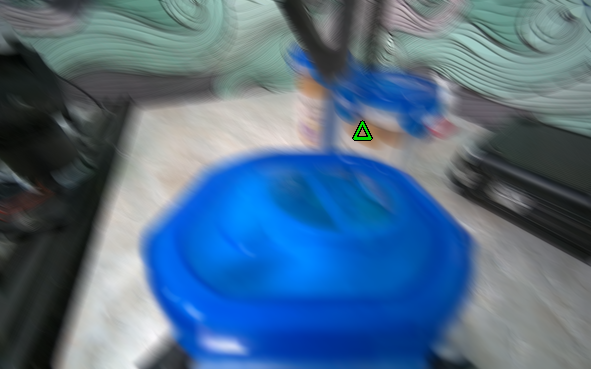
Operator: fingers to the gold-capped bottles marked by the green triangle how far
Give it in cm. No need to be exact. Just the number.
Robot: 15
